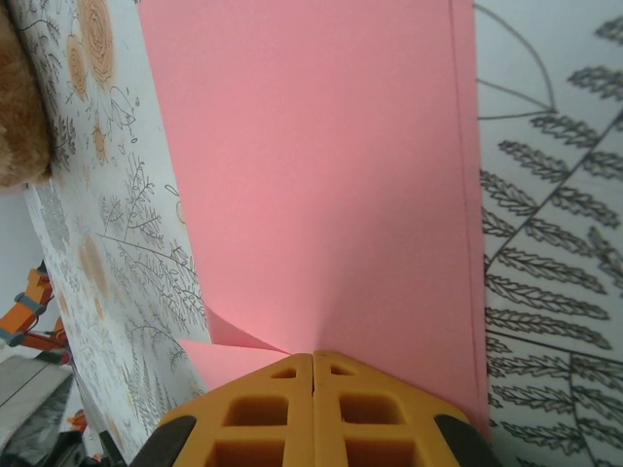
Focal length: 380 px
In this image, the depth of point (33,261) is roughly 59 centimeters.
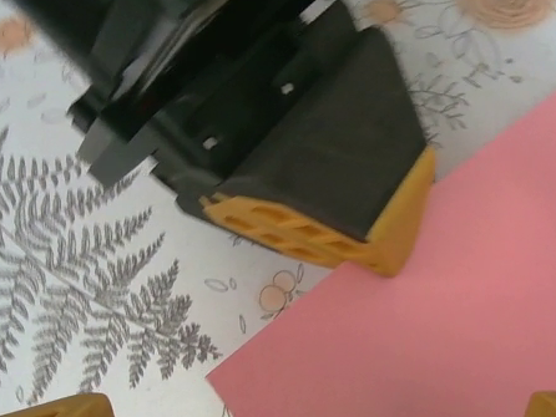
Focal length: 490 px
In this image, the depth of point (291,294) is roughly 18 centimeters.
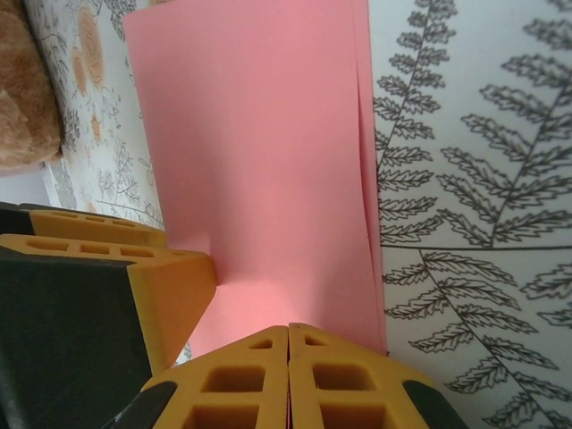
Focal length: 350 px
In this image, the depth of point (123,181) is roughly 21 centimeters.
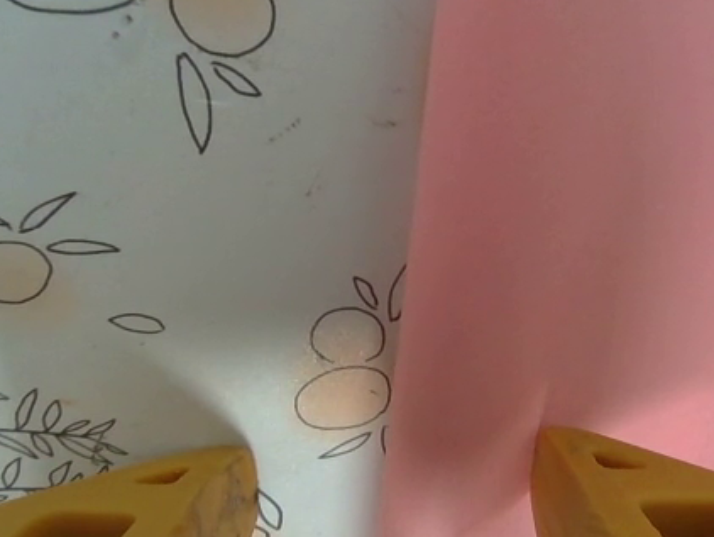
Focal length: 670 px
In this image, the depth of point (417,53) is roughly 7 centimeters.
